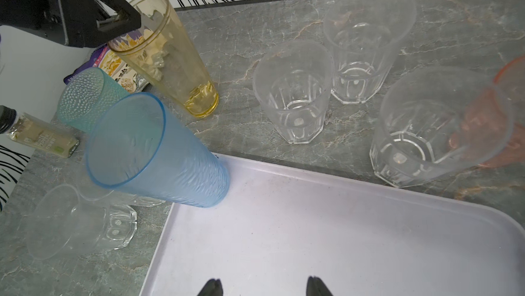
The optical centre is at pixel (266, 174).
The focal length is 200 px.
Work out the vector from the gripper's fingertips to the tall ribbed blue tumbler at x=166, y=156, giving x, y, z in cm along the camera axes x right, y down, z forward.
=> -7.9, -6.4, 6.8
